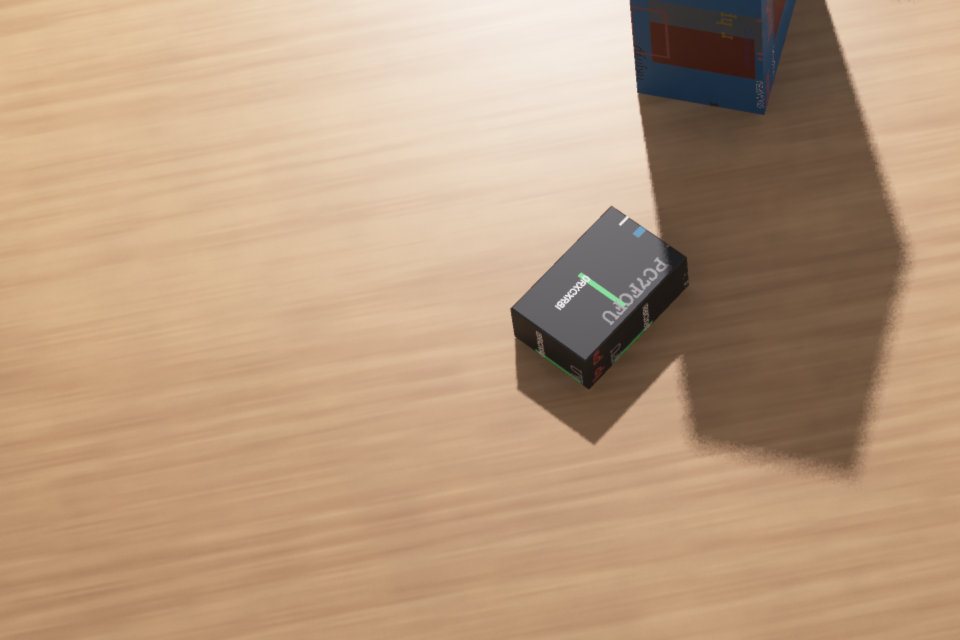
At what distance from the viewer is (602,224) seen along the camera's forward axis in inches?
61.27

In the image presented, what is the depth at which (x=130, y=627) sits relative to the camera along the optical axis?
4.924 ft

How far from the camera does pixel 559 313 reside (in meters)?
1.534

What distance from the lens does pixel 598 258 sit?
5.075ft

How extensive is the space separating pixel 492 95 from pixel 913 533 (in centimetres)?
31.1

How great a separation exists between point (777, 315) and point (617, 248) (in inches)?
3.19

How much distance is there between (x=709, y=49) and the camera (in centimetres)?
157.5

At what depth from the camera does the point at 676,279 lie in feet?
5.083

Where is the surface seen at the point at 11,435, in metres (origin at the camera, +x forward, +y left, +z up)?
(1.557, 0.218, -0.054)

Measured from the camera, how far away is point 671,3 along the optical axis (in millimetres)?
1552

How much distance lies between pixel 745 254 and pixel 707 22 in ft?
0.362

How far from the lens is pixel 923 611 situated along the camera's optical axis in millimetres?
1470

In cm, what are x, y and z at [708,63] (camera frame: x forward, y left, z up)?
(158.5, -10.8, 12.2)

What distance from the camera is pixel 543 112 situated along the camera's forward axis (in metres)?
1.624

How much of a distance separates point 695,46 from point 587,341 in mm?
157

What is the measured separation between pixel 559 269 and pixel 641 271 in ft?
0.125

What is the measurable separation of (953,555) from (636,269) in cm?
19.7

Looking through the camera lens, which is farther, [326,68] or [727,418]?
[326,68]

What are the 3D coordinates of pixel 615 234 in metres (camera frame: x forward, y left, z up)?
(1.553, -0.063, 0.040)
